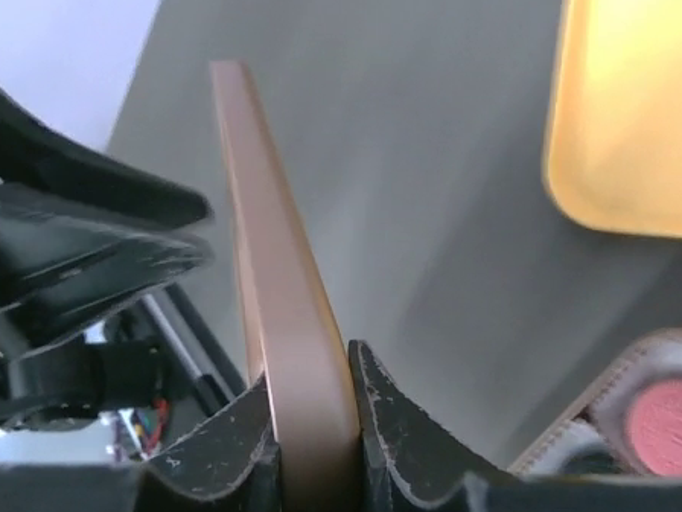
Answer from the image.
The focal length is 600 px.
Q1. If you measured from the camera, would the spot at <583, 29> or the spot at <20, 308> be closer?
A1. The spot at <20, 308>.

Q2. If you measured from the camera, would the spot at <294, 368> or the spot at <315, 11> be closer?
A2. The spot at <294, 368>.

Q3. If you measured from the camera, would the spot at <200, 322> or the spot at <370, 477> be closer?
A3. The spot at <370, 477>.

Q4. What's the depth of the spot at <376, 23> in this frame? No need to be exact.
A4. Approximately 41cm.

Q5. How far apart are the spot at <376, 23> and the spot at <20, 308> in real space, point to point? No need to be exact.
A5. Approximately 29cm.

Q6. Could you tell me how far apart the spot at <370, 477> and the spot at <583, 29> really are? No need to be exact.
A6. Approximately 30cm.

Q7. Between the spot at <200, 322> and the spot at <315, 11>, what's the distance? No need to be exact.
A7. Approximately 28cm.

